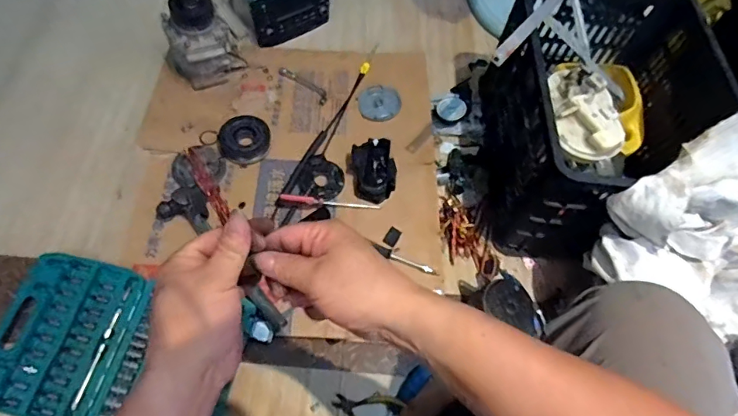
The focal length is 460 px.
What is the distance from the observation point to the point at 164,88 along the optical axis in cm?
105.4

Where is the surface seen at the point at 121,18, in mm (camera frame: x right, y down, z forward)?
(-649, -497, 1172)

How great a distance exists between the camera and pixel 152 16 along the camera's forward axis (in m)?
1.181

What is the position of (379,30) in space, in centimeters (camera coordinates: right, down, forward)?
(2.6, -47.3, 122.2)

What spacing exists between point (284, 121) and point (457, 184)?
402mm

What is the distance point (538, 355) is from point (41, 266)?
2.777 ft

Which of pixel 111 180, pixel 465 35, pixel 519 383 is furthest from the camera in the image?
pixel 465 35

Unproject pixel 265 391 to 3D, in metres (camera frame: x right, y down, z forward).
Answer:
(-0.169, 0.298, 0.748)

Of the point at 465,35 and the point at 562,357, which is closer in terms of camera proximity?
the point at 562,357

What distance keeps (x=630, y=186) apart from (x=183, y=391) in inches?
25.23

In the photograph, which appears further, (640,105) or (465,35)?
(465,35)

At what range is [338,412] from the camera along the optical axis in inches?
29.35

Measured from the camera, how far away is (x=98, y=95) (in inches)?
41.52

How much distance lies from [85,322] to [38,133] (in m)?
0.502

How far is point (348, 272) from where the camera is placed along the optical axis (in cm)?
32.6

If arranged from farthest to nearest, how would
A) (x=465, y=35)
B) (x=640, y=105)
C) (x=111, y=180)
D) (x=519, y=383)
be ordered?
(x=465, y=35) → (x=640, y=105) → (x=111, y=180) → (x=519, y=383)

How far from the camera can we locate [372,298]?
0.323 metres

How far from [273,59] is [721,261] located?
38.63 inches

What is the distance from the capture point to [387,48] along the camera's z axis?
1.191 m

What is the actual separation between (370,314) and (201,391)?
12.1 centimetres

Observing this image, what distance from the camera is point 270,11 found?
1083 mm

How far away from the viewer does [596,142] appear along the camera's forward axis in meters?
0.747
